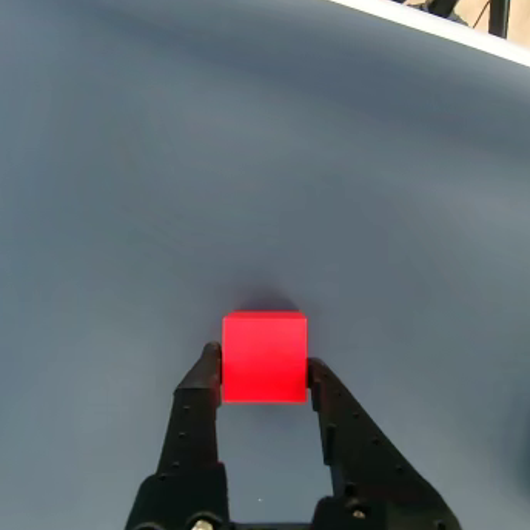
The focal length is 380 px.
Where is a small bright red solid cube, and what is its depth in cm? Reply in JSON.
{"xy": [262, 353], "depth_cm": 14.0}
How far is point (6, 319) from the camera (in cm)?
16.1
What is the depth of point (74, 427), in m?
0.16
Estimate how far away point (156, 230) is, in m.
0.16
